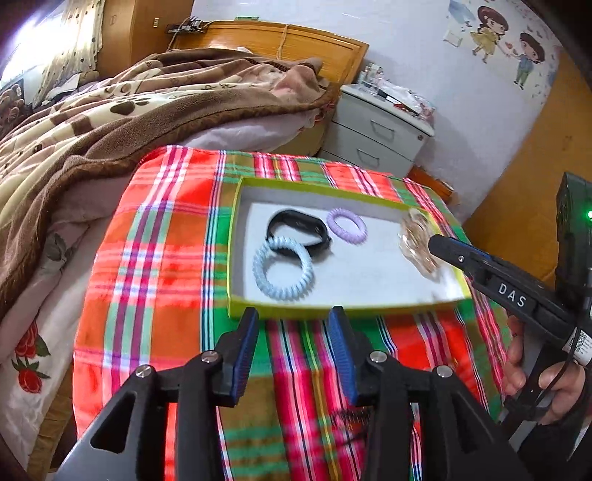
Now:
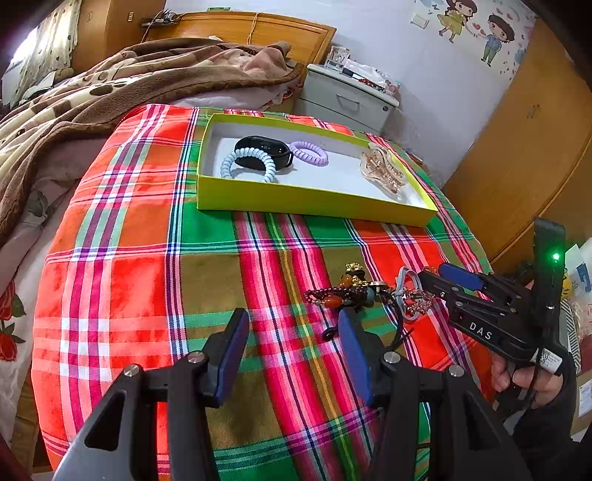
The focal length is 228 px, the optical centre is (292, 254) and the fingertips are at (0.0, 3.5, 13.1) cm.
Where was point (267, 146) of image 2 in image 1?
[302, 223]
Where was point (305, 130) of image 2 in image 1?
[344, 196]
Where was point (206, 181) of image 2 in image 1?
[238, 304]
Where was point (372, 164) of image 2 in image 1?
[412, 239]
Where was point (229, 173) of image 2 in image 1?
[262, 271]
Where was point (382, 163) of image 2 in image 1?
[423, 240]
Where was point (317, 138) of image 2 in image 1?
[356, 204]
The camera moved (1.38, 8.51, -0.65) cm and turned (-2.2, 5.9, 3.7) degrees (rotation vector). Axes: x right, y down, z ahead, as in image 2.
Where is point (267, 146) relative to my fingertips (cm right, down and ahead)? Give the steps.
Match in image 1: (302, 223)
Lens distortion: too large to triangulate
Depth ≈ 24.5 cm
Right of the camera ≈ -3.0 cm
Down from the camera ≈ -12.7 cm
From the fingertips = (right, down, depth) - fingertips = (-3.0, -12.7, 24.5) - (0.0, 3.5, 13.1) = (-3.0, -16.2, 11.4) cm
Between the fingers? no
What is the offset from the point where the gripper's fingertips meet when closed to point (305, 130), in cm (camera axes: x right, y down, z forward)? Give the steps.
Match in image 1: (344, 196)
Lens distortion: too large to triangulate
Depth ≈ 28.1 cm
Right of the camera ≈ 1.7 cm
Down from the camera ≈ -17.1 cm
From the fingertips = (right, down, depth) - fingertips = (1.7, -17.1, 28.1) - (0.0, 3.5, 13.1) = (1.7, -20.6, 15.0) cm
Between the fingers? no
